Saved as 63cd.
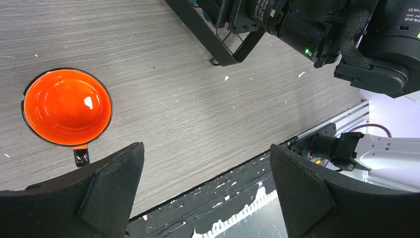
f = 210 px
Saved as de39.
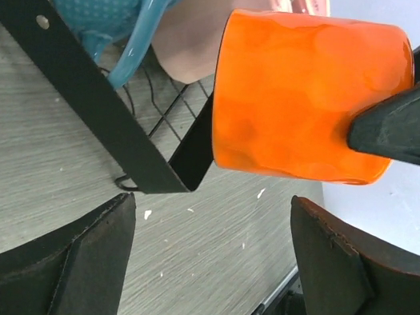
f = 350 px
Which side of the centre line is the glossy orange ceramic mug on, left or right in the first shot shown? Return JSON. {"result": "left"}
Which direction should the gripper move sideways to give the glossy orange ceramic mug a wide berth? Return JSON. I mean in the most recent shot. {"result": "left"}
